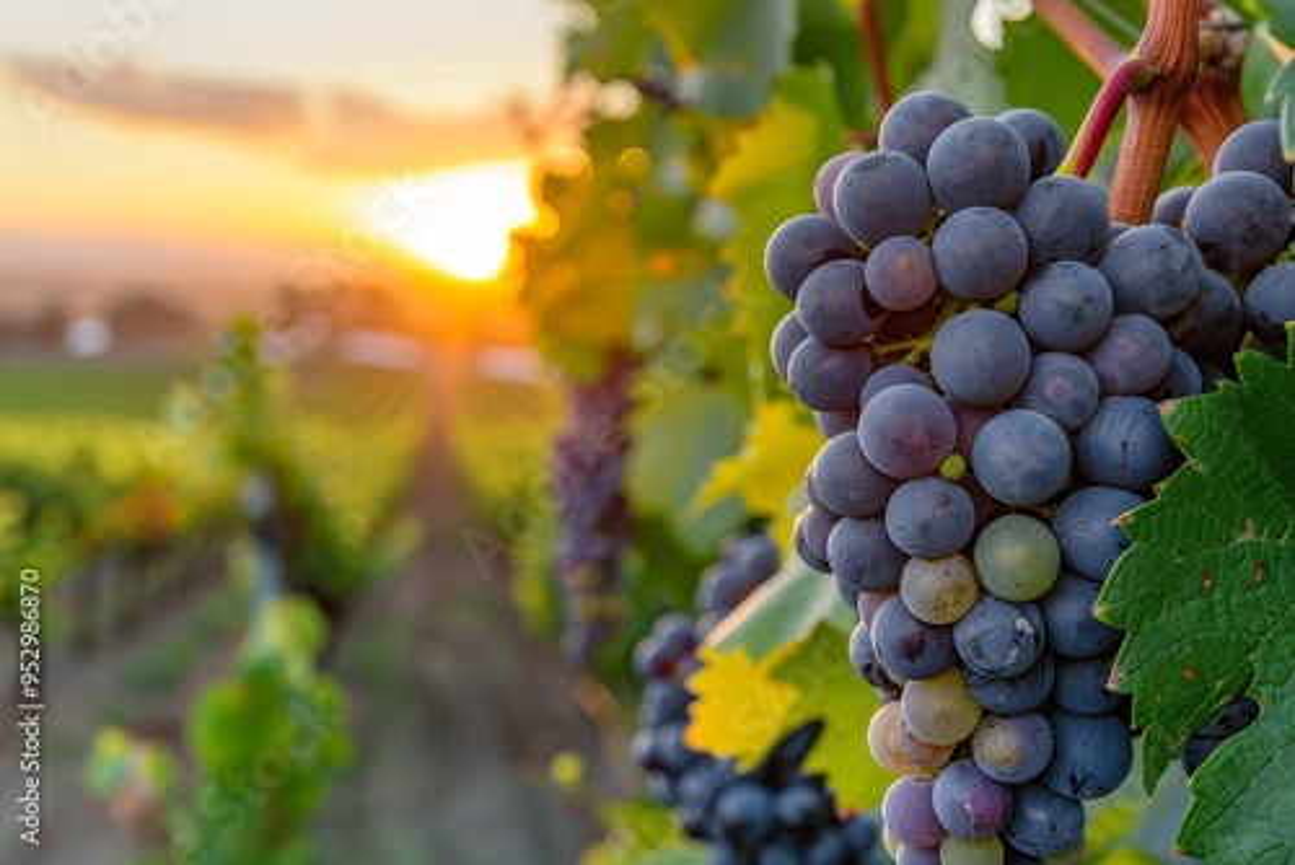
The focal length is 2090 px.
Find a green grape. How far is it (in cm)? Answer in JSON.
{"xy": [1016, 558], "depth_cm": 30.3}
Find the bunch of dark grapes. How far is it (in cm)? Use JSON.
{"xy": [591, 508], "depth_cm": 93.8}
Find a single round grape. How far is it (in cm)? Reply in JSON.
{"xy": [1125, 444], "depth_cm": 30.1}
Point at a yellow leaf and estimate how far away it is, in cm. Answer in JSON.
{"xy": [765, 467], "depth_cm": 44.6}
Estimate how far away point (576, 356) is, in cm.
89.1
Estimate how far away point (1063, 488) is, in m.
0.31
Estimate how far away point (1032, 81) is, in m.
0.46
